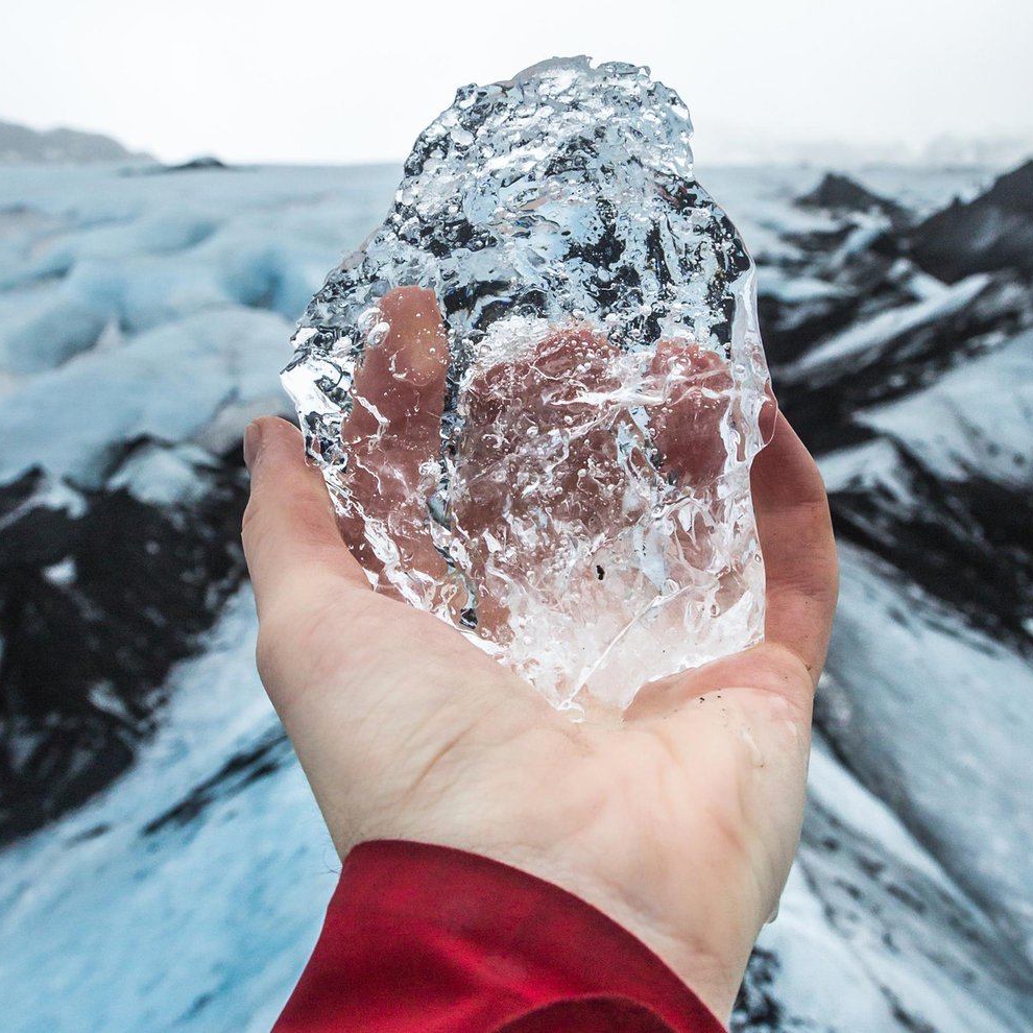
The camera sees the clear ice block at a depth of 17.8 cm.
The distance between the camera and point (649, 429) comes out to 17.6 cm.
The direct distance between point (142, 846) and the clear ice block at pixel (550, 388) works out to 18.3 cm.
The estimated depth of point (538, 787) from the camera is 12.7 cm.
From where the picture was taken, point (142, 846) is about 26.3 cm away.
The 3D distance between point (626, 653) and point (649, 429) comes to 4.1 cm.
The estimated depth of point (626, 653) from the camera is 17.1 cm.
